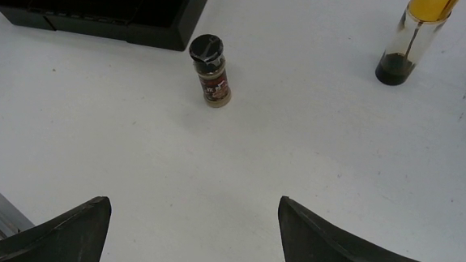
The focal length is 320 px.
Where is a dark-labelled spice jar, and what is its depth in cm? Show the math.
Position in the image: (205, 50)
Opposite edges: (198, 74), (225, 67)
Size in the image = sqrt((225 - 198)^2 + (74 - 67)^2) = 28 px
Real size: about 3.4 cm
Distance from the camera = focal length * real size / size in the image = 320 * 3.4 / 28 = 38.9 cm
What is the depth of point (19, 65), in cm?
57.0
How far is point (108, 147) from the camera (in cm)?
47.3
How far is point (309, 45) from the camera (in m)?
0.474
